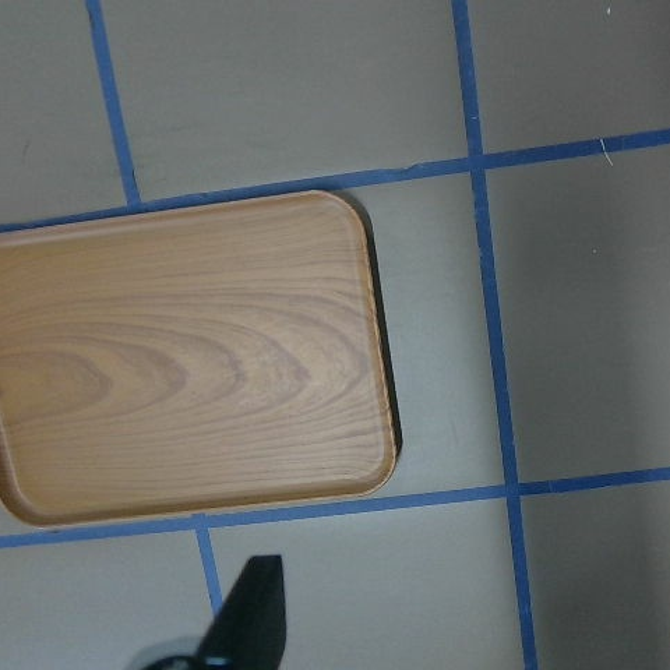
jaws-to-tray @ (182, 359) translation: 19 cm left, 1 cm up, 32 cm forward
